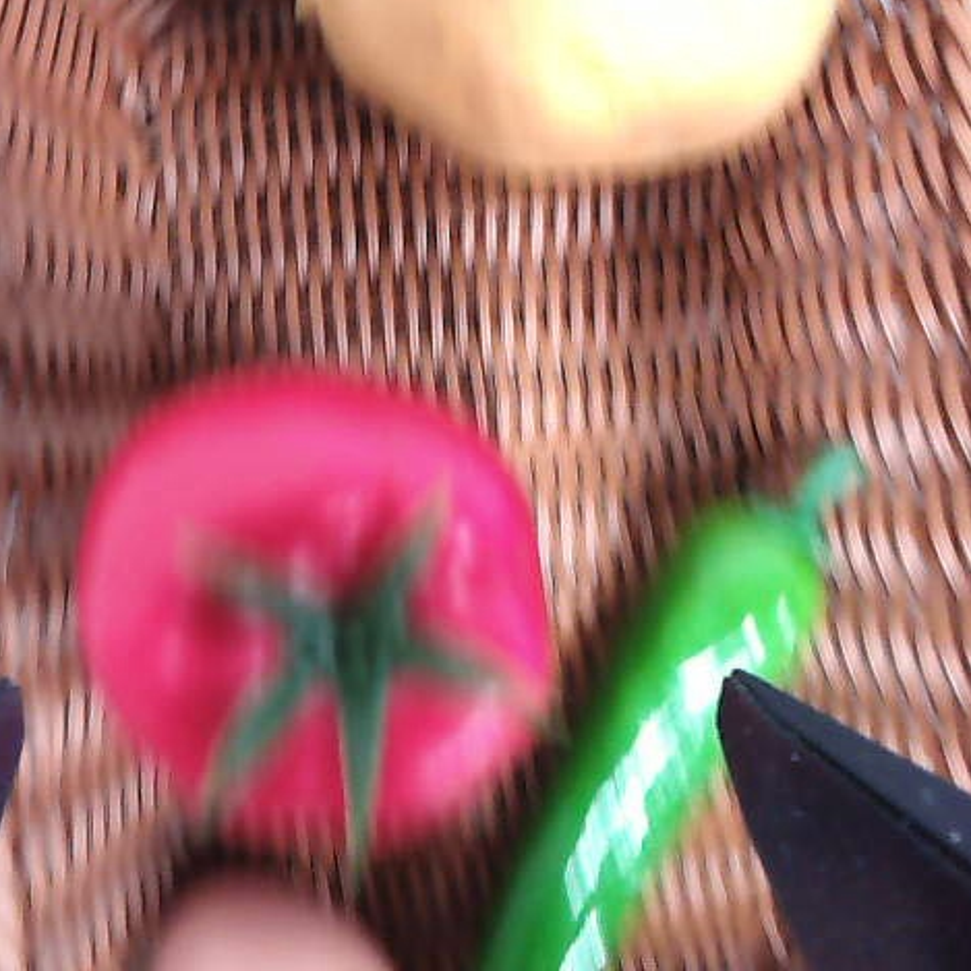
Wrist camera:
> From which side of the photo should a sideways-moving cover start so that the tomato seen at [319, 609] stays visible longer than the yellow fruit seen at [578, 61], left or right?
right
> Which way, left or right in the camera's view, would the tomato seen at [319, 609] move if kicked on the side turned away from the yellow fruit seen at [578, 61]?
right
> If someone viewed this photo upside down, would the yellow fruit seen at [578, 61] look higher than the tomato seen at [319, 609] to them?
no
> Would a small move of the gripper to the camera's right take it farther from the green pepper seen at [671, 733]?
no
> In a top-to-bottom list of what's in the photo, would the green pepper seen at [671, 733] be placed ahead of the yellow fruit seen at [578, 61]?
no
